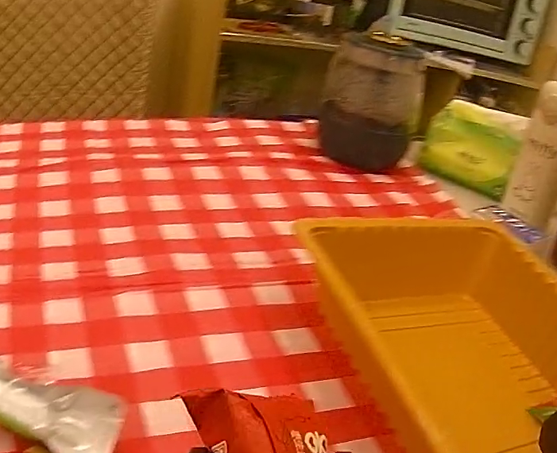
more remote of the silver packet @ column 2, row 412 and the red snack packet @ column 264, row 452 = silver packet
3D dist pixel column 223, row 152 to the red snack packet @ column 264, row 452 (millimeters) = 611
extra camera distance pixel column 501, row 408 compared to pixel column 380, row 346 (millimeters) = 64
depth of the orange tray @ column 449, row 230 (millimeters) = 505
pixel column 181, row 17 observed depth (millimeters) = 1424
